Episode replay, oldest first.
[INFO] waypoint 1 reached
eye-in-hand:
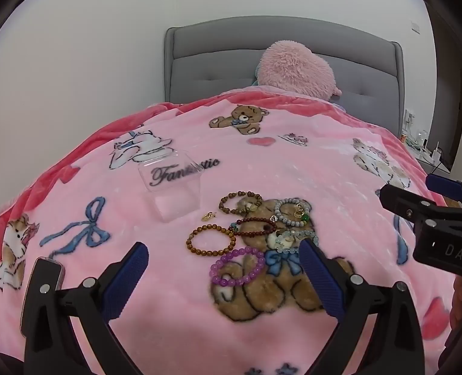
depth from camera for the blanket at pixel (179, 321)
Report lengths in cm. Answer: about 16.2 centimeters
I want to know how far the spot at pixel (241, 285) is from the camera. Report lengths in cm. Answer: about 20.2 centimeters
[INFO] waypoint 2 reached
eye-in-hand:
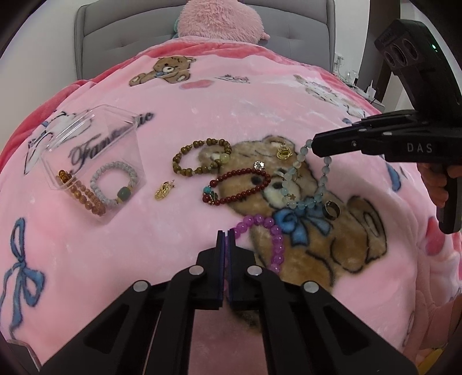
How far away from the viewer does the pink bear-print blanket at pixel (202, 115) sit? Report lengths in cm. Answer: about 26.0 centimeters
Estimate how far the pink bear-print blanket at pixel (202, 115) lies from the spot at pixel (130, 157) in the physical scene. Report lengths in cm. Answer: about 12.8 centimeters
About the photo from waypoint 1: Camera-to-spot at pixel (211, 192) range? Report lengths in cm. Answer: about 35.3 centimeters
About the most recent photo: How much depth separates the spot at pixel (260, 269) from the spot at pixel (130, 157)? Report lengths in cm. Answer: about 12.1 centimeters
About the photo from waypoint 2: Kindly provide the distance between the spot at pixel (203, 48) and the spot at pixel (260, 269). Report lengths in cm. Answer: about 70.9 centimeters
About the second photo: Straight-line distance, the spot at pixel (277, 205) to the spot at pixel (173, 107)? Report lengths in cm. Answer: about 23.8 centimeters
